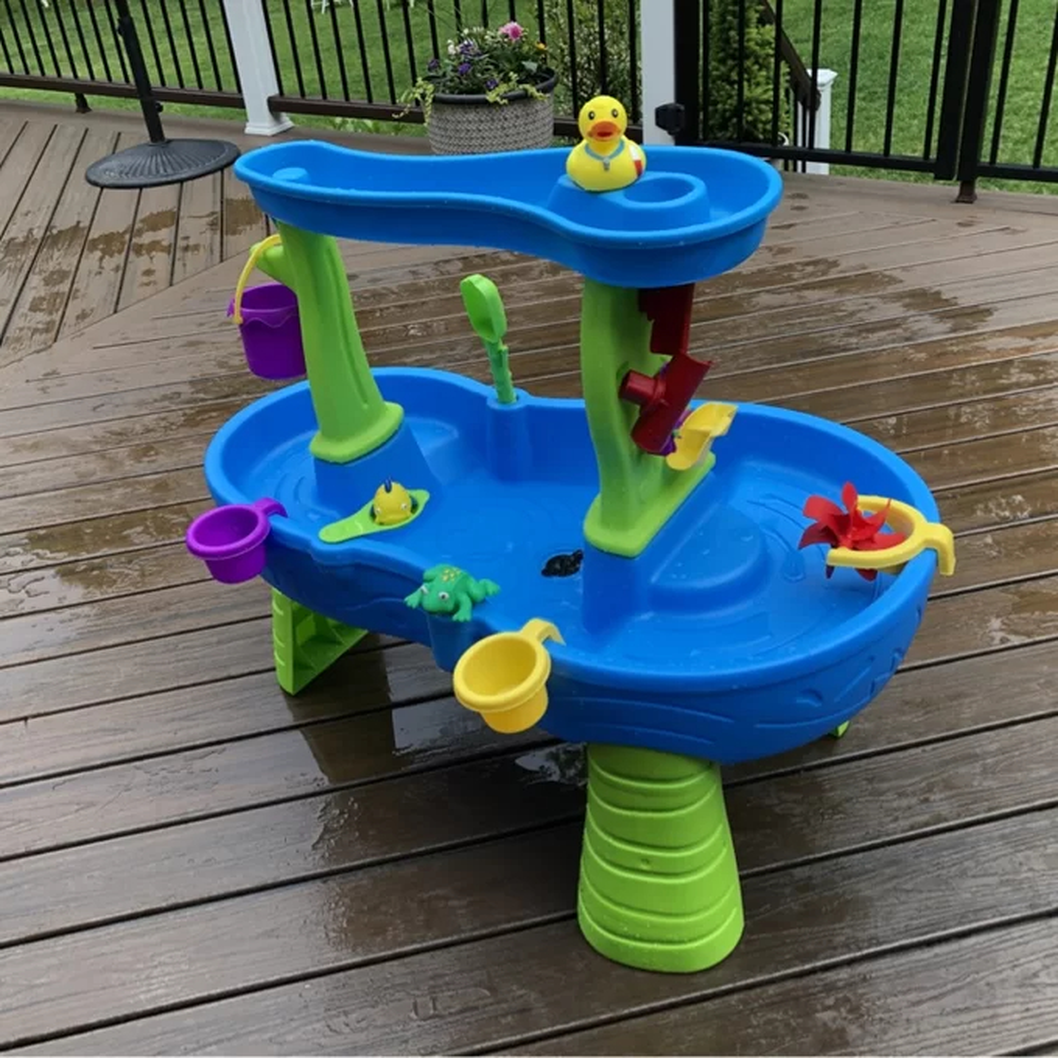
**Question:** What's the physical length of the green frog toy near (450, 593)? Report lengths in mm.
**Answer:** About 91 millimetres

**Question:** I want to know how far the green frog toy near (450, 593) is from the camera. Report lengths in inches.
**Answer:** About 64.8 inches

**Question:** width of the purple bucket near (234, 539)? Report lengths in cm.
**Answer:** About 8.5 centimetres

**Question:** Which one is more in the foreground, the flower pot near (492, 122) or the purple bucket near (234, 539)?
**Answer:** The purple bucket

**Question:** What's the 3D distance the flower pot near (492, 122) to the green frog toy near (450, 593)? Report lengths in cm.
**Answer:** About 229.2 centimetres

